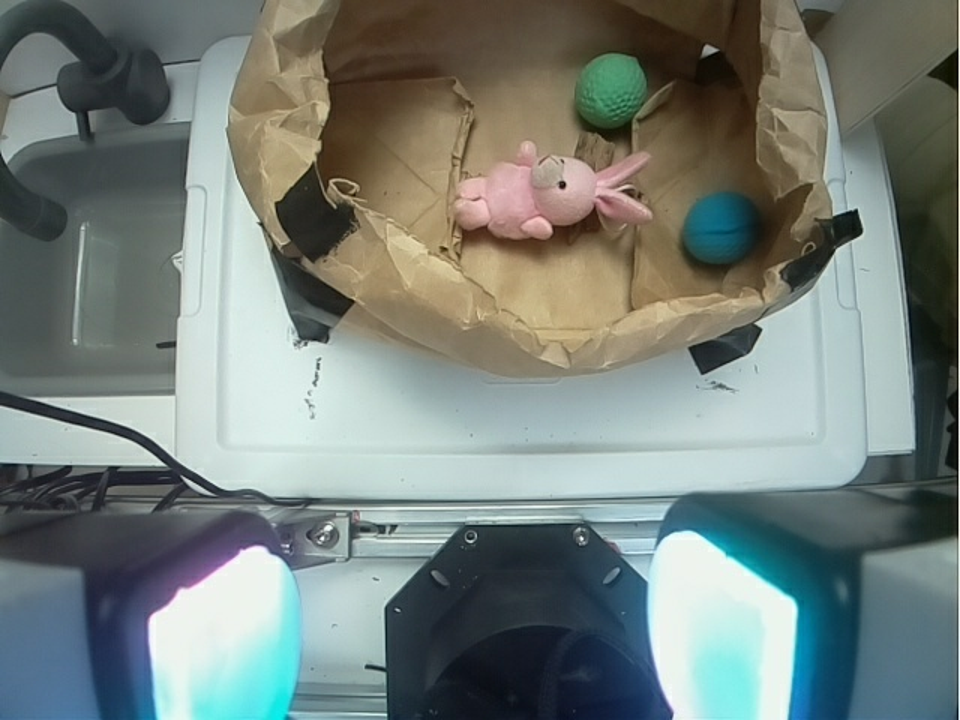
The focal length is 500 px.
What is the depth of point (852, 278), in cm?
28.4
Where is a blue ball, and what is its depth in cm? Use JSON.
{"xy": [722, 228], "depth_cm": 26.8}
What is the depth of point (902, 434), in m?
0.280
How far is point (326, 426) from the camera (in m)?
0.288
